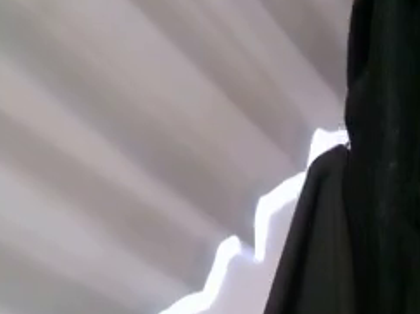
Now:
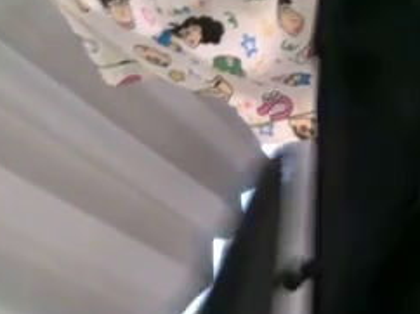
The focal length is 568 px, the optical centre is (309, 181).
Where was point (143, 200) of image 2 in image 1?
[258, 77]
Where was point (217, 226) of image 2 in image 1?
[321, 121]
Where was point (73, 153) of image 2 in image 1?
[206, 14]
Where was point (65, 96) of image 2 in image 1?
out of view
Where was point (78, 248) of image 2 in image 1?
[190, 108]
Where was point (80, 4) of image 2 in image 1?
out of view
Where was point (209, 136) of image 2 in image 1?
[336, 29]
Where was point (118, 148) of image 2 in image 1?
[248, 19]
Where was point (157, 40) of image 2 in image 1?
out of view
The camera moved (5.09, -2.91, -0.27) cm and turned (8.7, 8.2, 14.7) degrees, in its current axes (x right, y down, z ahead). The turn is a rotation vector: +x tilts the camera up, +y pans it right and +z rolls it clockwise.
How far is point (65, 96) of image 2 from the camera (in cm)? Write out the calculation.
Match in image 1: out of view, so can't triangulate
Depth by eye ~ 119.2 cm
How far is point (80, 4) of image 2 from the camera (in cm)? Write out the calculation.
Match in image 1: out of view, so can't triangulate
Depth by eye ~ 75.0 cm
